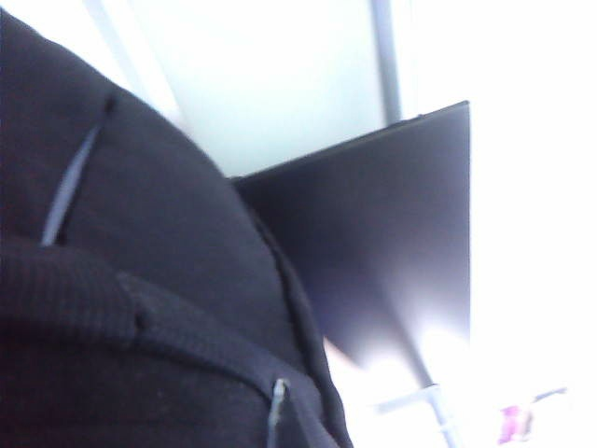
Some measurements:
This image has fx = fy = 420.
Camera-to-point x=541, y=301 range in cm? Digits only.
93.8
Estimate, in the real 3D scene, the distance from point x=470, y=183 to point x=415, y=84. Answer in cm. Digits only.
14.7
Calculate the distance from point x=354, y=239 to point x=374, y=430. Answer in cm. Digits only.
61.3
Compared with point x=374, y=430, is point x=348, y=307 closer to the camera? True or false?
true
